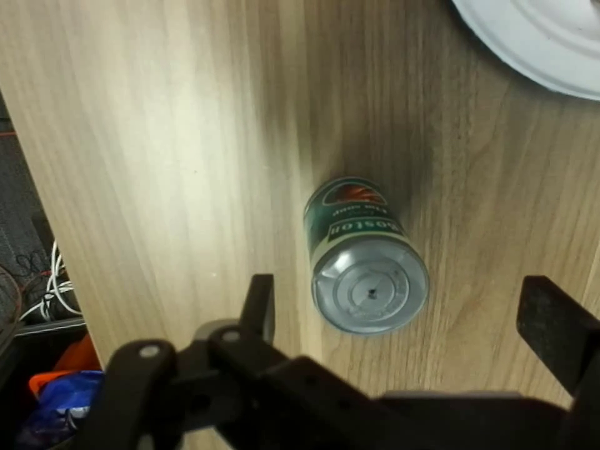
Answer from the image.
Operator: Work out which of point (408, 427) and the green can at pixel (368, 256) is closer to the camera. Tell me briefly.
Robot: Point (408, 427), I think.
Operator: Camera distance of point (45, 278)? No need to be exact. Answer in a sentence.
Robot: It's roughly 149cm from the lens.
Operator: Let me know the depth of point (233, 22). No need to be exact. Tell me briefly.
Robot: Approximately 19cm.
